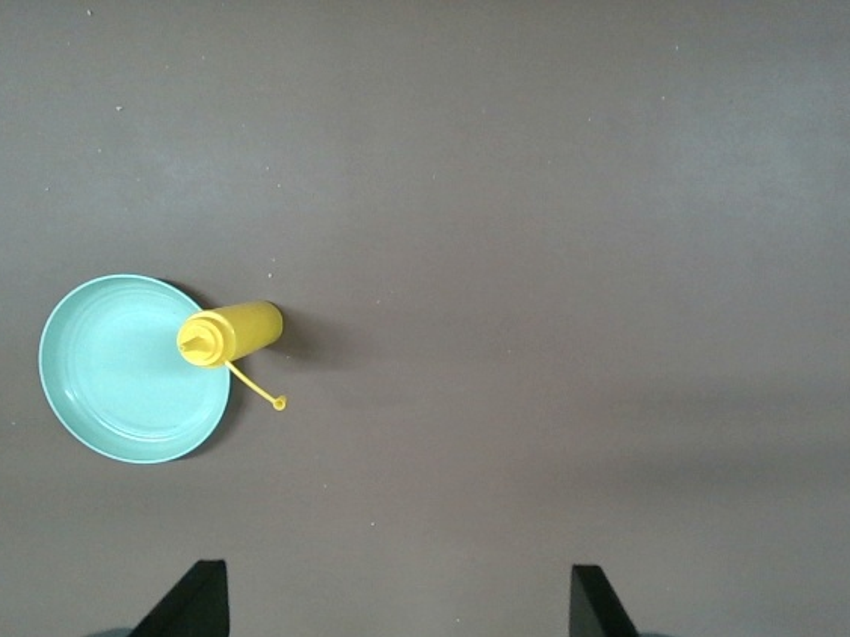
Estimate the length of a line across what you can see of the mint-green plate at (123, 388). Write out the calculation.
Actual span ~ 19.8 cm
Opposite edges: (92, 282), (170, 460)
Span in the image = sqrt((170 - 92)**2 + (460 - 282)**2) = 194 px
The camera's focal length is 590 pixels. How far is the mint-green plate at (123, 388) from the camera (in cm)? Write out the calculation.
Distance = focal length * actual span / span in the image = 590 * 19.8 / 194 = 60.2 cm
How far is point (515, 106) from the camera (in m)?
0.56
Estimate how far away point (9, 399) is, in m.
0.63
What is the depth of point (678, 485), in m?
0.63
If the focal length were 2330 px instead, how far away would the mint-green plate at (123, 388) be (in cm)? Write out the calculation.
Distance = focal length * actual span / span in the image = 2330 * 19.8 / 194 = 237.8 cm
